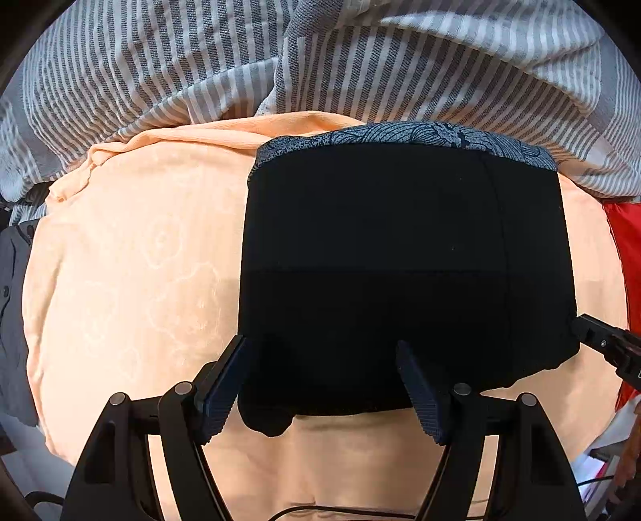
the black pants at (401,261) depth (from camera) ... 4.7 inches
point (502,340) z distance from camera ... 4.2 inches
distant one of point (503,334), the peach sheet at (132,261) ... the peach sheet at (132,261)
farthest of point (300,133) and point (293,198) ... point (300,133)
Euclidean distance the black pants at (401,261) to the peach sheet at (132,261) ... 8.5 inches
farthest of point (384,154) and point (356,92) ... point (356,92)
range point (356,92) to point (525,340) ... 9.2 inches
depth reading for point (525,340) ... 4.2 inches
